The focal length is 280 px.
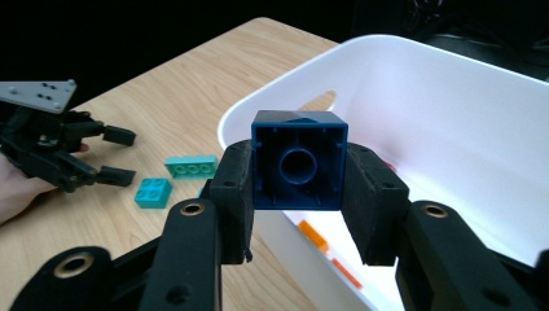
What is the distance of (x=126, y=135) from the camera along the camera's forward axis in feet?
1.30

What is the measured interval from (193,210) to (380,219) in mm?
49

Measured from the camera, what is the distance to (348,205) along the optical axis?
93mm

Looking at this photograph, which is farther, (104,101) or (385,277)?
(104,101)

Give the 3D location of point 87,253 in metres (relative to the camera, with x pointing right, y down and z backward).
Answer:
(-0.039, 0.021, -0.059)

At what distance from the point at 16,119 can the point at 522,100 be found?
1.443 ft

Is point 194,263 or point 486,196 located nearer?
point 194,263

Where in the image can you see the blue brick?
(298, 158)

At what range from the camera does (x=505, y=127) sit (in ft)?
0.68

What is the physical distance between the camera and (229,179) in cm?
7.9

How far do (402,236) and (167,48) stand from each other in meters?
0.85

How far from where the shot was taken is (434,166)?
0.27 m

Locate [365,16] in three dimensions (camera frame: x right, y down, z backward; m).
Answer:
(0.422, -0.638, -1.283)

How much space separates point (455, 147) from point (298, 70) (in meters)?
0.15

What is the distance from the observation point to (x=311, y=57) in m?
0.51

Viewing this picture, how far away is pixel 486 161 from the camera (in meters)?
0.23

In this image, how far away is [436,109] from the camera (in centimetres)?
24.2

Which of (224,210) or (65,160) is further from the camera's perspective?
(65,160)
